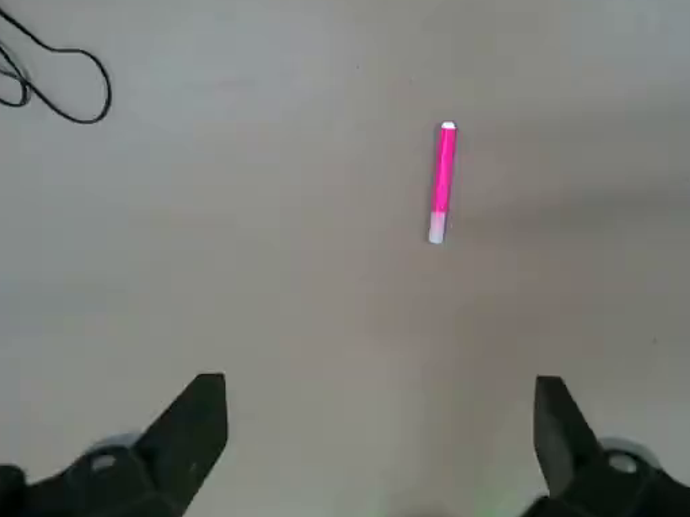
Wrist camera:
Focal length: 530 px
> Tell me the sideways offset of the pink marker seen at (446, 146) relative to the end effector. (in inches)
Roughly 1.5 in to the right.
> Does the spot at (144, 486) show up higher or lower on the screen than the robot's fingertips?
The spot at (144, 486) is lower in the camera image.
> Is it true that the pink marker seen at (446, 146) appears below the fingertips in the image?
No.
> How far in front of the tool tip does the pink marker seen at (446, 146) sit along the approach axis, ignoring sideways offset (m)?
About 0.411 m.
